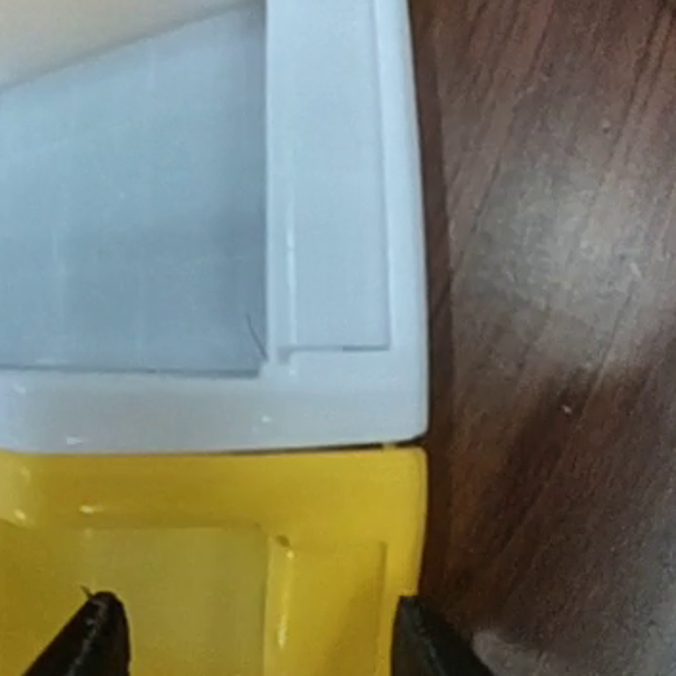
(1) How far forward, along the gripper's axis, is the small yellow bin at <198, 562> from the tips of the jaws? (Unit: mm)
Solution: The axial distance from the jaws to the small yellow bin at <198, 562> is 50 millimetres.
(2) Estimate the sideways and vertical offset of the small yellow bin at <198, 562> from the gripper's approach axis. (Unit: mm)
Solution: To line the gripper up with the small yellow bin at <198, 562> in its own frame, it should move 15 millimetres to the left and 40 millimetres down.
